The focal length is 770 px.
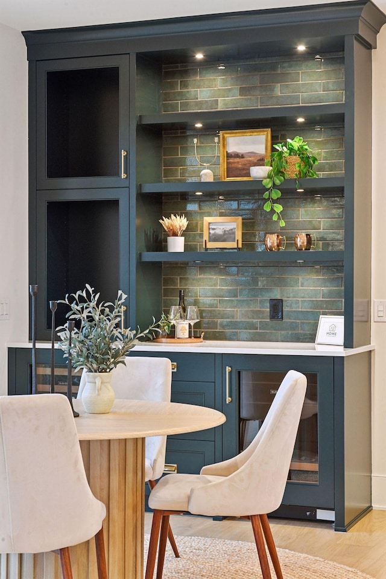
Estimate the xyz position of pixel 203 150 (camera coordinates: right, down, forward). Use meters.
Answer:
(0.06, -0.84, 4.69)

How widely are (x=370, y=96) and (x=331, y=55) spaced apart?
0.33m

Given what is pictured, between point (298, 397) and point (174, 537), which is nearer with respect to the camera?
point (298, 397)

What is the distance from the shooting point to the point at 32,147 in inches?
180

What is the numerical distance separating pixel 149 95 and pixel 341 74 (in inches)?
43.9

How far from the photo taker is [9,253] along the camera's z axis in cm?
441

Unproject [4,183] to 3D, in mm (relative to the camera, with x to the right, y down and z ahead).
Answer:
(-1063, -597, 4367)

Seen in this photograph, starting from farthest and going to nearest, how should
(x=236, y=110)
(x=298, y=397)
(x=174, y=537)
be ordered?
(x=236, y=110)
(x=174, y=537)
(x=298, y=397)

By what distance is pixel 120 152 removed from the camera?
14.3 feet

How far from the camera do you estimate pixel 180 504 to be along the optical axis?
2770 mm

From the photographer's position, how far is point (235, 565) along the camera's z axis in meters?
3.34

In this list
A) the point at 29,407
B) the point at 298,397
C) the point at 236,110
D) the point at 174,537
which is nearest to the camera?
the point at 29,407

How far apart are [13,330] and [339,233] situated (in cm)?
195

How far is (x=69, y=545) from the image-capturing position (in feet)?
7.64

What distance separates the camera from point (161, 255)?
4402 mm

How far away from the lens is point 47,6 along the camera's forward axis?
402 centimetres

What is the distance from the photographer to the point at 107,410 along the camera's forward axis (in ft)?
9.46

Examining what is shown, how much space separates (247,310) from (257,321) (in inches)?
3.6

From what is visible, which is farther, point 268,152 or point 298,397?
point 268,152

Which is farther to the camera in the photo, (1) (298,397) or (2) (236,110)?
(2) (236,110)

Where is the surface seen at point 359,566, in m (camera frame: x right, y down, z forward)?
(0.73, 1.21, 3.38)

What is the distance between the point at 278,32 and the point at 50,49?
4.39 feet

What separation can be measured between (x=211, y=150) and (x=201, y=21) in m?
0.79
